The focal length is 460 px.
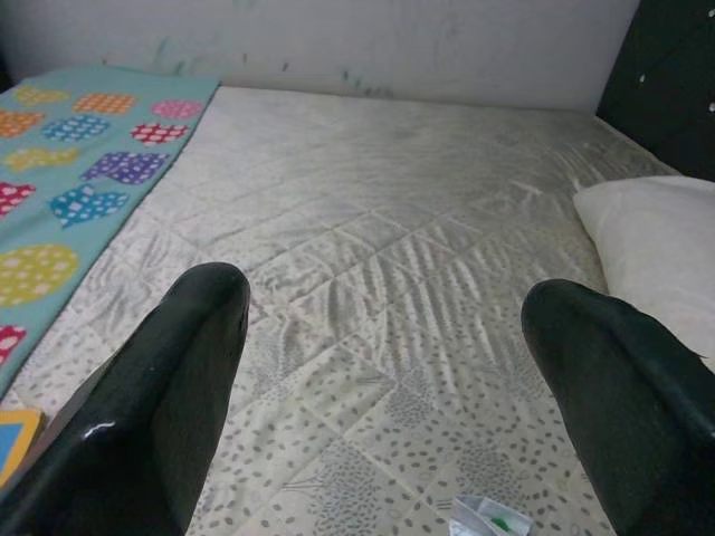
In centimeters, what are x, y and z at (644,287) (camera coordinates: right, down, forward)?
(36.1, 2.8, 57.4)

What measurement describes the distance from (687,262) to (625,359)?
62.9 cm

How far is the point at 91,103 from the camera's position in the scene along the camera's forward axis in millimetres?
1165

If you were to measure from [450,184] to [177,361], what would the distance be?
100.2 cm

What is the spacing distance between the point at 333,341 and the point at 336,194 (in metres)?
0.407

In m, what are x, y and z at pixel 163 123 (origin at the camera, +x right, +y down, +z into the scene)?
(-0.487, -0.354, 1.130)

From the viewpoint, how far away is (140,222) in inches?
31.15

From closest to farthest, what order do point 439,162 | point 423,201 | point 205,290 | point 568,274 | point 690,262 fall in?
1. point 205,290
2. point 690,262
3. point 568,274
4. point 423,201
5. point 439,162

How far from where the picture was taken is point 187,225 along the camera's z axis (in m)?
0.799

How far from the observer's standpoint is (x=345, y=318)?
64.6 cm

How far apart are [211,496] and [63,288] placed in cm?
39.1

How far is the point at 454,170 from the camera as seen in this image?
1.085 metres

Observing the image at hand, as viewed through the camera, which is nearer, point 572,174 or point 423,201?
point 423,201

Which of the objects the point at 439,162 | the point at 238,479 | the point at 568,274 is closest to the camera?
the point at 238,479

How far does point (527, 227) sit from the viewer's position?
2.970 ft

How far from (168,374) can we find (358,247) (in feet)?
2.387

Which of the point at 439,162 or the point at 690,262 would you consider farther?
the point at 439,162

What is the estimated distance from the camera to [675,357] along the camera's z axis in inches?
2.69

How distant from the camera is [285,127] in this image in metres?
1.198

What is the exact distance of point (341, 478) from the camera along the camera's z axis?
45.9cm

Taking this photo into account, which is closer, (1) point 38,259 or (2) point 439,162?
(1) point 38,259

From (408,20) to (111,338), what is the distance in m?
1.247

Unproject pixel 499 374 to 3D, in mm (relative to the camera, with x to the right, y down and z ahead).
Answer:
(181, 141, 587)
